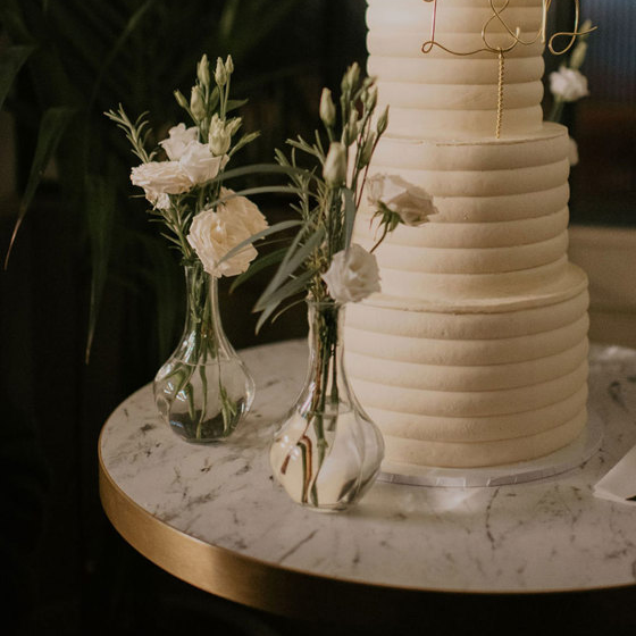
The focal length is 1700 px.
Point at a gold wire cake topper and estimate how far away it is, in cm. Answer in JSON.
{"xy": [508, 30], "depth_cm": 142.9}
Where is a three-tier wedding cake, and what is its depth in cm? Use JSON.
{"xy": [494, 203], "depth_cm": 140.4}
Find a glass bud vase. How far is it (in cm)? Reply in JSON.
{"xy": [326, 425], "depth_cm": 132.2}
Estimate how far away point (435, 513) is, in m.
1.34
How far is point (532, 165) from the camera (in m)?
1.42
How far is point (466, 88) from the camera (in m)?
1.43
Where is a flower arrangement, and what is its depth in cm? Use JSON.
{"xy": [331, 283], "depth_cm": 125.2}
